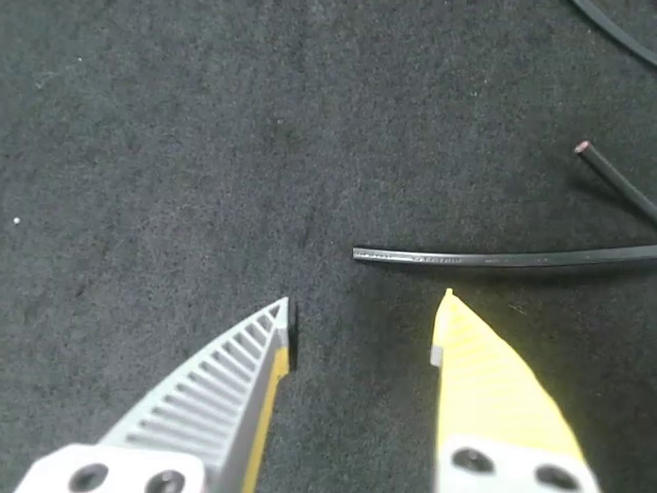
Q1. Range to the spot at (576, 282) (inches)?
A1. 6.7

Q2. What is the true 3D distance from the spot at (26, 335) to the spot at (66, 274) (inches)?
A2. 1.0

Q3. From the viewpoint of this shot, is the spot at (275, 119) under 3.7 inches away?
A3. no

Q4. From the spot at (48, 40), how far is the spot at (342, 274) (inches)?
A4. 5.5

Q5. Taking depth into account, what's the distance between the spot at (275, 119) and the spot at (576, 282) (inches)?
A5. 4.9

